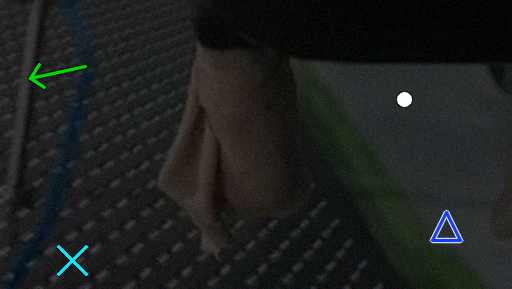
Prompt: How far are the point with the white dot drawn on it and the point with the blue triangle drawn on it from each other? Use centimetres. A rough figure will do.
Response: 21

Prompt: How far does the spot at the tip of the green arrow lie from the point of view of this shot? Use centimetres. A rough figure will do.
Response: 40

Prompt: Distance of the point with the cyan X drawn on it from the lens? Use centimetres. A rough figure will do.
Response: 40

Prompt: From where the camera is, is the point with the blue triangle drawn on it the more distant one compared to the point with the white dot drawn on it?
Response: nope

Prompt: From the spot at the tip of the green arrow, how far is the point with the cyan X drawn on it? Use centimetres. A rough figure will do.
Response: 9

